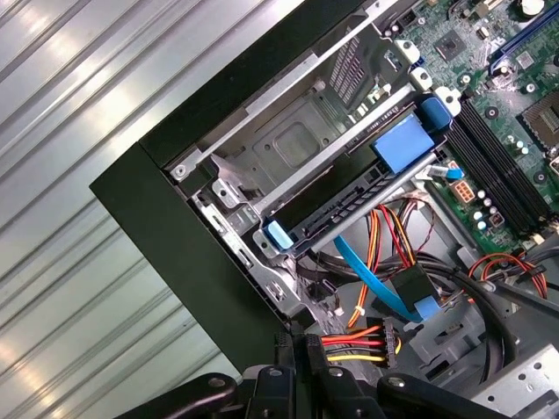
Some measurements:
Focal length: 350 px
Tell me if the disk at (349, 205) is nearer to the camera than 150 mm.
no
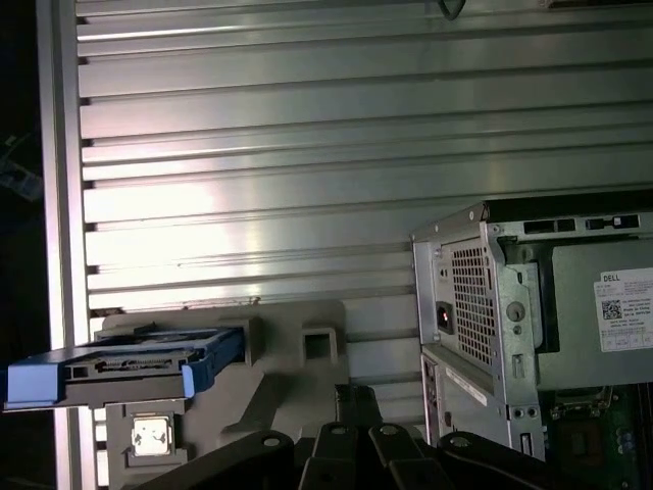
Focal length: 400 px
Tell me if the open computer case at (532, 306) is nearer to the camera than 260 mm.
yes
